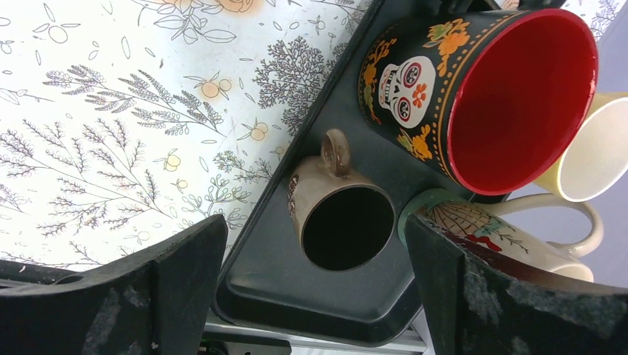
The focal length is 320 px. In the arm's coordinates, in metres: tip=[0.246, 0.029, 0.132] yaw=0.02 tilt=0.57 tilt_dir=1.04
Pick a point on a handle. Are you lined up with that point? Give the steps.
Handle: pixel (336, 155)
Where the gripper would land: (268, 147)
Error right in the picture ~ 0.030 m
Error up in the picture ~ 0.011 m (measured in the arm's xy plane; from this camera angle, the point appears below the landing spot)
Picture right, in the arm's axes = (cos(yaw), sin(yaw)) = (cos(0.02), sin(0.02)) = (1.000, 0.020)
Picture up, in the arm's axes = (-sin(yaw), cos(yaw)) = (-0.020, 1.000)
Move = error right * picture right + error up * picture up = 0.030 * (1.000, 0.020) + 0.011 * (-0.020, 1.000) = (0.030, 0.012) m
Goal = tip + move = (0.246, 0.029) + (0.030, 0.012) = (0.276, 0.041) m
Distance to move = sqrt(0.030**2 + 0.012**2) = 0.032 m
Lined up (within 0.02 m)? 0.032 >= 0.02, so no
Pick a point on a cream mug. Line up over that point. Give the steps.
Cream mug: pixel (469, 220)
Where the gripper would land: (268, 147)
Error right in the picture ~ 0.155 m
Error up in the picture ~ -0.062 m
Picture right, in the arm's axes = (cos(yaw), sin(yaw)) = (cos(0.02), sin(0.02)) = (1.000, 0.020)
Picture up, in the arm's axes = (-sin(yaw), cos(yaw)) = (-0.020, 1.000)
Move = error right * picture right + error up * picture up = 0.155 * (1.000, 0.020) + (-0.062) * (-0.020, 1.000) = (0.156, -0.059) m
Goal = tip + move = (0.246, 0.029) + (0.156, -0.059) = (0.402, -0.030) m
Distance to move = sqrt(0.156**2 + (-0.059)**2) = 0.167 m
Lined up to begin with (within 0.02 m)? 0.167 >= 0.02, so no
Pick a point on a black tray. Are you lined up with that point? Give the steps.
Black tray: pixel (354, 306)
Where the gripper would land: (268, 147)
Error right in the picture ~ 0.088 m
Error up in the picture ~ -0.207 m
Picture right, in the arm's axes = (cos(yaw), sin(yaw)) = (cos(0.02), sin(0.02)) = (1.000, 0.020)
Picture up, in the arm's axes = (-sin(yaw), cos(yaw)) = (-0.020, 1.000)
Move = error right * picture right + error up * picture up = 0.088 * (1.000, 0.020) + (-0.207) * (-0.020, 1.000) = (0.092, -0.205) m
Goal = tip + move = (0.246, 0.029) + (0.092, -0.205) = (0.338, -0.176) m
Distance to move = sqrt(0.092**2 + (-0.205)**2) = 0.225 m
Lined up (within 0.02 m)? 0.225 >= 0.02, so no
